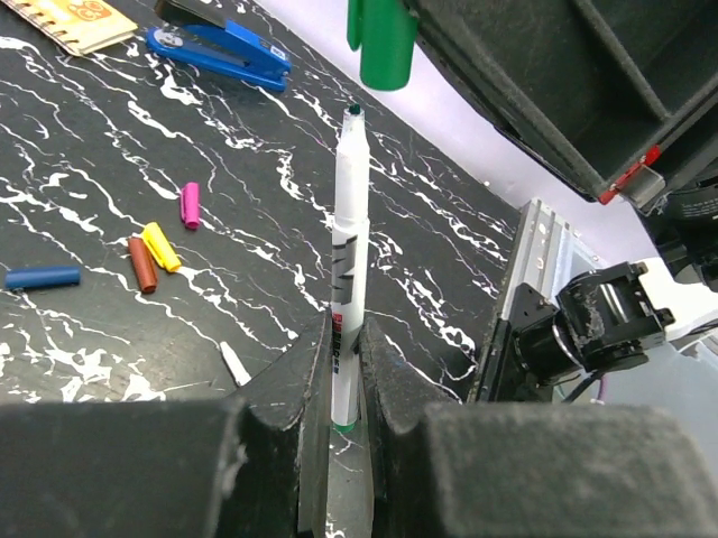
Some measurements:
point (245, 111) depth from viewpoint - 47.6 cm.
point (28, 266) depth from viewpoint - 29.8 cm.
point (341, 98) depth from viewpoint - 57.5 cm.
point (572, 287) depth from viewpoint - 40.2 cm.
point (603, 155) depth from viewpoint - 11.7 cm.
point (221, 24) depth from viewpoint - 45.0 cm.
